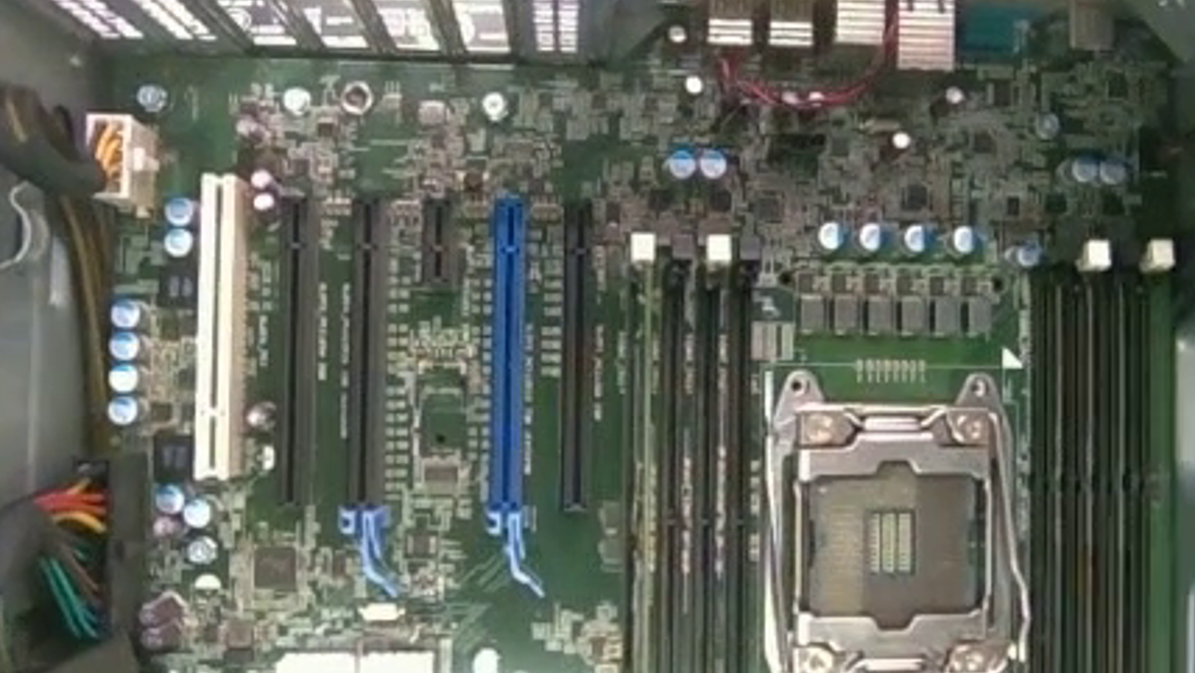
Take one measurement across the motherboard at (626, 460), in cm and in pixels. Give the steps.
Actual span ~ 31.0 cm
Edge pixels: (158, 480), (1171, 438)
Span in the image = sqrt((1171 - 158)**2 + (480 - 438)**2) = 1014 px
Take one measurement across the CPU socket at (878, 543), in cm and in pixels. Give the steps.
Actual span ~ 7.9 cm
Edge pixels: (766, 543), (1017, 543)
Span in the image = 1017 - 766 = 251 px
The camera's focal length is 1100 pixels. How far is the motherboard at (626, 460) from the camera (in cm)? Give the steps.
Depth = focal length * actual span / span in the image = 1100 * 31.0 / 1014 = 33.6 cm
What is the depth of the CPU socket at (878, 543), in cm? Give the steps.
Depth = focal length * actual span / span in the image = 1100 * 7.9 / 251 = 34.6 cm
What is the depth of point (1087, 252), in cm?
32.9
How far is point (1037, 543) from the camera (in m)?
0.341
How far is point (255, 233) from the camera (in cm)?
32.7
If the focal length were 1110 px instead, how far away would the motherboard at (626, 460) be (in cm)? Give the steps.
Depth = focal length * actual span / span in the image = 1110 * 31.0 / 1014 = 33.9 cm
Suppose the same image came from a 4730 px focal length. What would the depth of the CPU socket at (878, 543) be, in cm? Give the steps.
Depth = focal length * actual span / span in the image = 4730 * 7.9 / 251 = 148.9 cm
